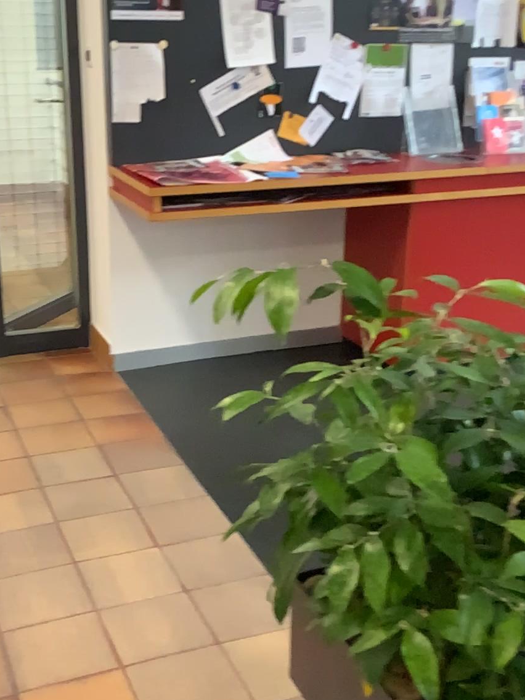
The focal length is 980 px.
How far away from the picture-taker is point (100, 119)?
385cm

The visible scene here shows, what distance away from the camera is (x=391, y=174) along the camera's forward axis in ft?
13.0

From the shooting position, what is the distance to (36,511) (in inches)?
120

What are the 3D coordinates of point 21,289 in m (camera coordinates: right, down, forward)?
(-1.18, -0.29, 4.78)

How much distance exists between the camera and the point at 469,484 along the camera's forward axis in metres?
1.53

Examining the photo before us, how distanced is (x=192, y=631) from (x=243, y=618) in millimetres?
143

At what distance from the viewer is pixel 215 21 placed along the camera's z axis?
391 cm

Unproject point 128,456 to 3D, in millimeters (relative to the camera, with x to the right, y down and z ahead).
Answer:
(-473, 374, 3451)

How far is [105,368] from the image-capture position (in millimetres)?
4255

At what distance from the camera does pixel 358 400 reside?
156 cm

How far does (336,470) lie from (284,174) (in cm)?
245

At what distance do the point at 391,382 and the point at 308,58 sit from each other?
2.77 m

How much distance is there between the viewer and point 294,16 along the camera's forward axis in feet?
13.2

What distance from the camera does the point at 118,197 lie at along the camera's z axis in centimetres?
381

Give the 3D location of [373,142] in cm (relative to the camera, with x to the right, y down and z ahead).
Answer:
(48, -91, 431)
